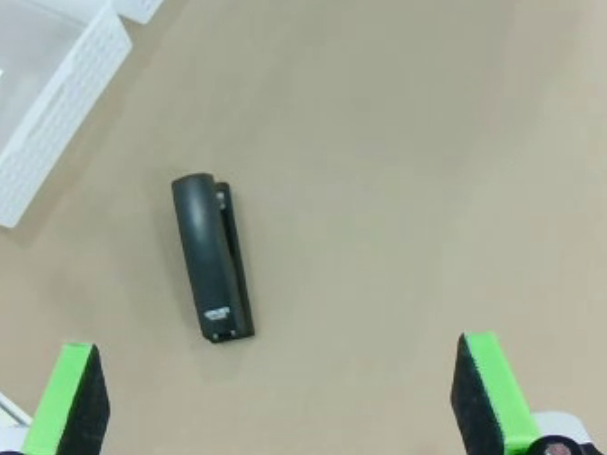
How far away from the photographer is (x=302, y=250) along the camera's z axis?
0.477 meters

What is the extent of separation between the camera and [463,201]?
0.467 m

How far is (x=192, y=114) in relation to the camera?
522 mm

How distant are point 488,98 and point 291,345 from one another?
23.7cm

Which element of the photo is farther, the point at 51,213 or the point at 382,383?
the point at 51,213

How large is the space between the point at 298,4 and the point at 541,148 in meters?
0.234

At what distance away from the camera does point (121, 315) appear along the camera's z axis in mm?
486

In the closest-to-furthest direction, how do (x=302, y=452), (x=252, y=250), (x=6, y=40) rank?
1. (x=302, y=452)
2. (x=252, y=250)
3. (x=6, y=40)

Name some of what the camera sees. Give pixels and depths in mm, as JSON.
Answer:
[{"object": "black stapler", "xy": [212, 257], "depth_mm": 441}]

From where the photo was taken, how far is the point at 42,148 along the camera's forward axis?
503mm

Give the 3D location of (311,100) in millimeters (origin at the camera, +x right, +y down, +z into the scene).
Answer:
(7, -100, 508)

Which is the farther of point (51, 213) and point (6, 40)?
point (6, 40)

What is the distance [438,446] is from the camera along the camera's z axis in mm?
425

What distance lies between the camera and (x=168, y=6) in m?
0.556

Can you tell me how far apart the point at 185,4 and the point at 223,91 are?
0.331ft

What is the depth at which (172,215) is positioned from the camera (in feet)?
1.644

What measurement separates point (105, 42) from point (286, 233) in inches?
8.58

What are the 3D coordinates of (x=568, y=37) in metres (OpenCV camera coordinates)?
(0.217, -0.150, 0.487)
